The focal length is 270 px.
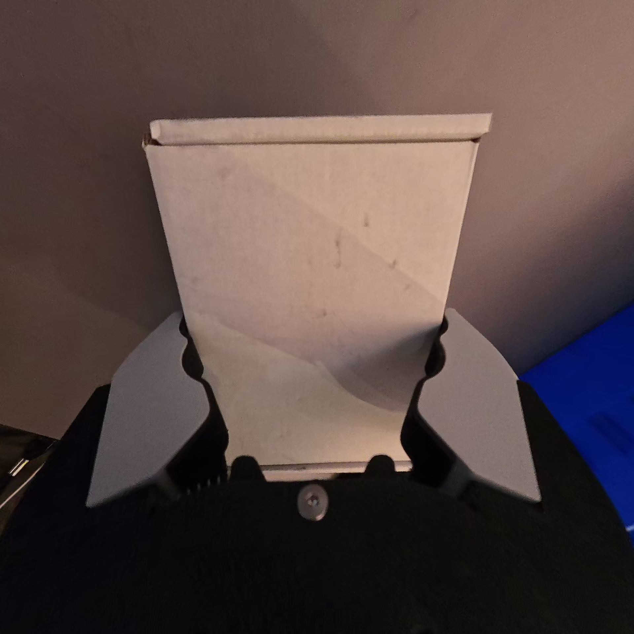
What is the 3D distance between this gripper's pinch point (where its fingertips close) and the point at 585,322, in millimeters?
196

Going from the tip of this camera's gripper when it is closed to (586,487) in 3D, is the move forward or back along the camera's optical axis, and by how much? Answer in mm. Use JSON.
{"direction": "back", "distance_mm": 89}

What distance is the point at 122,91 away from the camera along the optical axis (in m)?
0.12

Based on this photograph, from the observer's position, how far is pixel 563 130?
0.13 metres

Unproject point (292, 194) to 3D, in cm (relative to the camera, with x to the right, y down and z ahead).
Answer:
(-0.8, -4.0, 8.7)

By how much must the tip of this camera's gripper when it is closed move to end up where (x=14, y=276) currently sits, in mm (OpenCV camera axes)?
(-189, -19, 22)

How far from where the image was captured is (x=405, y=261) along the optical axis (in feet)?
0.32

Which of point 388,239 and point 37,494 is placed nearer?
point 37,494

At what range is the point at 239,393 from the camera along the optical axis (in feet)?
0.40

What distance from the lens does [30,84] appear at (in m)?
0.12

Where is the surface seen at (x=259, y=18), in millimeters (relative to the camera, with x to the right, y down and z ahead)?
(-24, -123, 110)

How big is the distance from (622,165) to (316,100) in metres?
0.16

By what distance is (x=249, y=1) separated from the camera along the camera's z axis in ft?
0.35

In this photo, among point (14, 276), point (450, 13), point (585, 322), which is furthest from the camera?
point (585, 322)

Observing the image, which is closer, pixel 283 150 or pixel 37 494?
pixel 37 494

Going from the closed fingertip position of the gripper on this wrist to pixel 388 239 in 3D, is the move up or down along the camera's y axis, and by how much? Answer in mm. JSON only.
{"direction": "up", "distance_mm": 20}

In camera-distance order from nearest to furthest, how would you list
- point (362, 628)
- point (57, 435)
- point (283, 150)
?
point (362, 628)
point (283, 150)
point (57, 435)

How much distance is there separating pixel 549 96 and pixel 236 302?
0.560ft

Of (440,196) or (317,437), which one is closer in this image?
(440,196)

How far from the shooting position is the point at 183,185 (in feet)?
0.28

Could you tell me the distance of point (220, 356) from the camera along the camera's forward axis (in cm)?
11.3

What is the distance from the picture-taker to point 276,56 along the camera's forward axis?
0.380 feet

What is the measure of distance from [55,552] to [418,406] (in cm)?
8.0

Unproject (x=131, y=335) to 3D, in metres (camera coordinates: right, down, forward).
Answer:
(-0.134, 0.014, 0.192)

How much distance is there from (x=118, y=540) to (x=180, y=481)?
0.01 meters

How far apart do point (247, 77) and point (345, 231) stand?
9.2 centimetres
